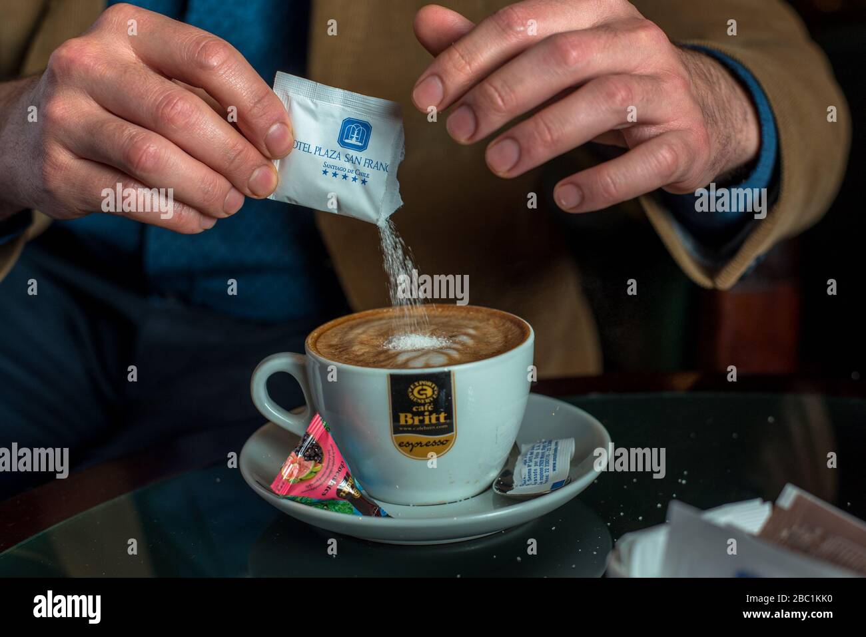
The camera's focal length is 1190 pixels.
Q: What distance separates the torn sugar packet at <340, 150> from the camera?
A: 51.6 cm.
Q: What's the camera depth reading for the white saucer?
A: 47.6 cm.
Q: Depth estimate for the coffee with crema, please.
A: 49.7 cm.
Q: is the camera less than 75 cm away from the white coffee cup
A: Yes.
Q: Let me check the distance from the white coffee cup at <398, 415> to the white saucer at <453, 513>.
A: 4.7 cm.
Q: Distance of the pink sugar packet at <321, 476> from the lens?
A: 46.5 cm.
